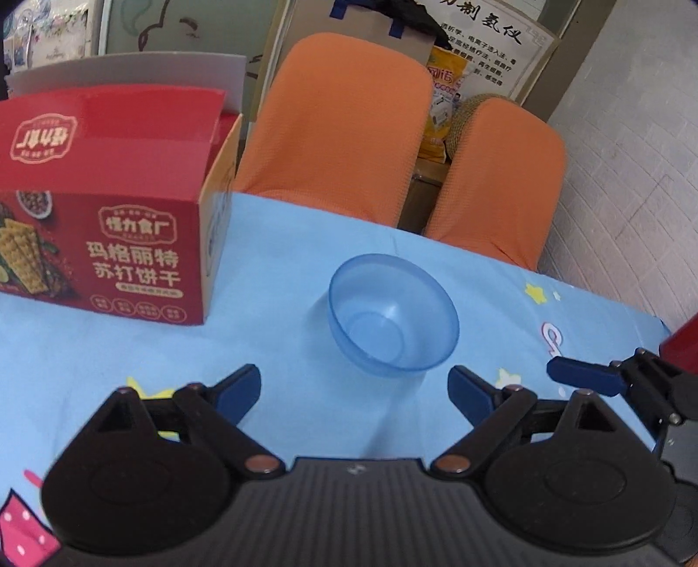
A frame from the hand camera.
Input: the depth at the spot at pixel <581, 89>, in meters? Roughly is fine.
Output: Somewhere near 0.82 m.
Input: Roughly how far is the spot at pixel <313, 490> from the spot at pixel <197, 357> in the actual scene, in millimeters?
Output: It comes to 174 mm.
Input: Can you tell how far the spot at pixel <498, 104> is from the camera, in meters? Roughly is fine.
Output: About 0.65 m.
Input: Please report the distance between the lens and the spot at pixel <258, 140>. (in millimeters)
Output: The camera is 627 mm from the spot at pixel <258, 140>.
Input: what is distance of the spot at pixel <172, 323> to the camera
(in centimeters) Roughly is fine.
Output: Roughly 20 cm from the viewpoint.
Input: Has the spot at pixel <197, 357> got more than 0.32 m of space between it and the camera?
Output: no
